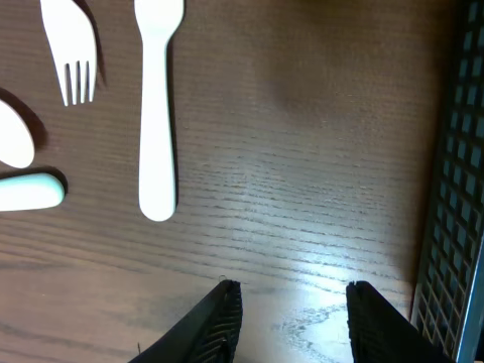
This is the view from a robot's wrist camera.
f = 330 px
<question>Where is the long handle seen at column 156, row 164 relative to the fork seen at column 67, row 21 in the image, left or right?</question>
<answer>Right</answer>
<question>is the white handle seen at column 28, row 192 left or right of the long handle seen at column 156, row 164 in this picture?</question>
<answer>Left</answer>
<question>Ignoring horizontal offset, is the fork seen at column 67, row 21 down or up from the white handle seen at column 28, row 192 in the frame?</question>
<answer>Up</answer>
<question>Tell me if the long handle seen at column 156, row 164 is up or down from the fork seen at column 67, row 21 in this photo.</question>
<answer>Down</answer>
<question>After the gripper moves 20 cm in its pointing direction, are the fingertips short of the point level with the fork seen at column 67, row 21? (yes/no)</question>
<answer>No</answer>
